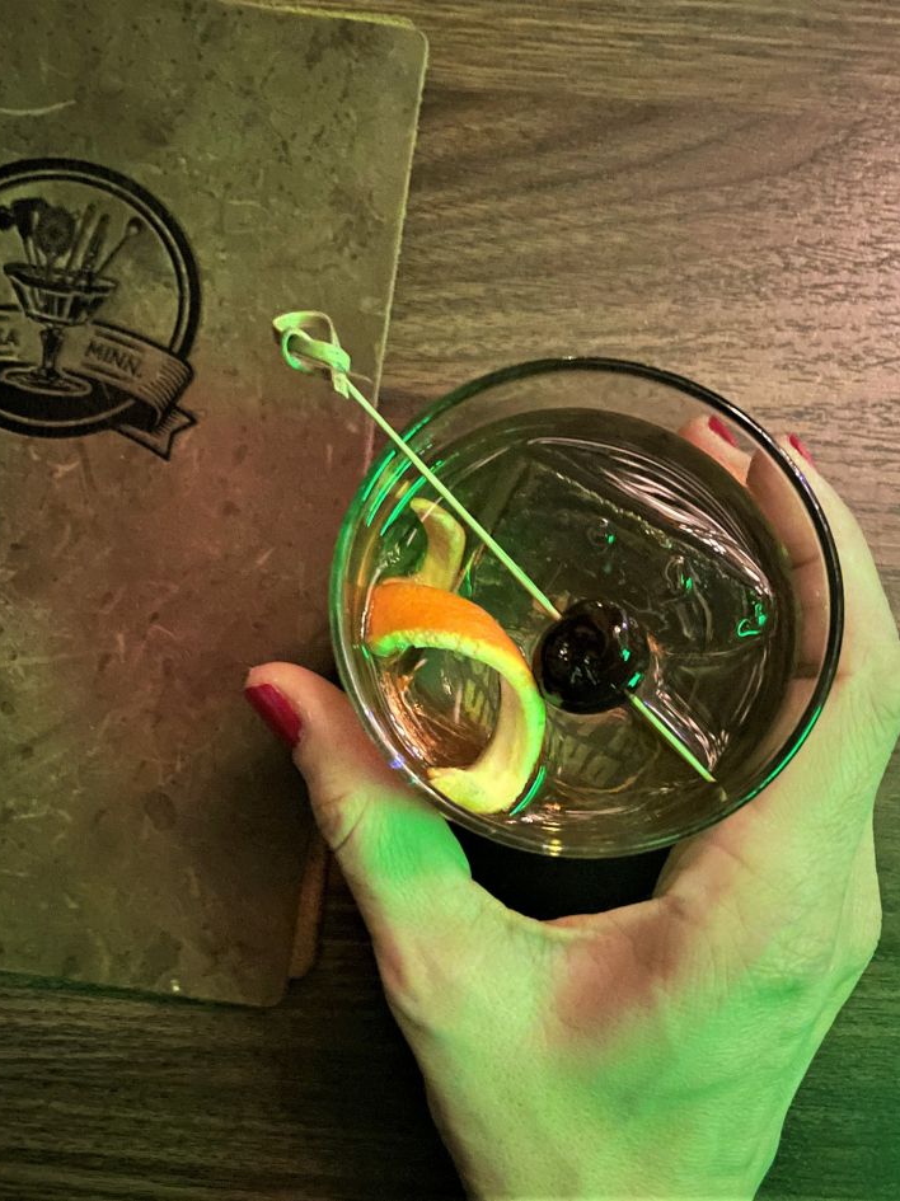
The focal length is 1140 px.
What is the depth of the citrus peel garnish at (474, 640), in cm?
18.9
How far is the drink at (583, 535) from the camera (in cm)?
20.9
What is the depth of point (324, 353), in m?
0.193
